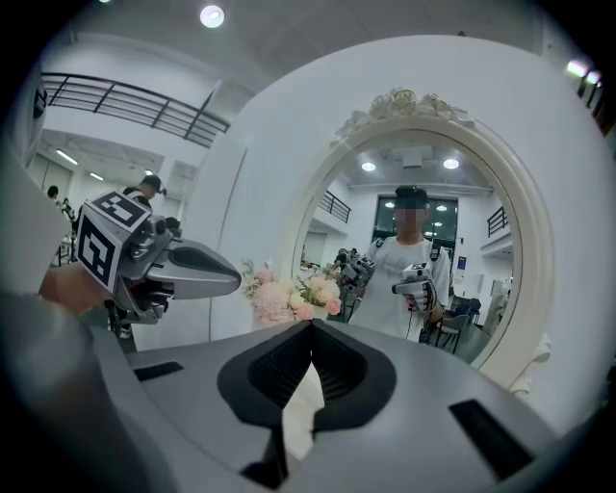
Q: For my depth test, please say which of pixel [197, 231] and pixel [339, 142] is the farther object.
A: Pixel [197, 231]
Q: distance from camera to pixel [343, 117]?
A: Approx. 0.335 m
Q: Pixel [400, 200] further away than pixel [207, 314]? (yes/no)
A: No
